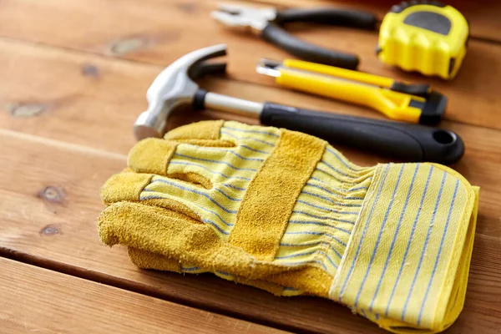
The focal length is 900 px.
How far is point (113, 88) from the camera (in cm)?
80.8
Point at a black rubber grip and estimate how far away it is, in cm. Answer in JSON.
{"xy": [371, 134], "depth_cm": 71.8}
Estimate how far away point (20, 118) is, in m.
0.79
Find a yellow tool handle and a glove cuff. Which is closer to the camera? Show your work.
Yellow tool handle: at (352, 93), depth: about 76.5 cm
Glove cuff: at (409, 249), depth: about 63.4 cm
Compare the depths: 63.4 < 76.5
Closer to the camera: glove cuff
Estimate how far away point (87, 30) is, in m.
0.87
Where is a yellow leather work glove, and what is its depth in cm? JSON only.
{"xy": [299, 221], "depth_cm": 65.9}
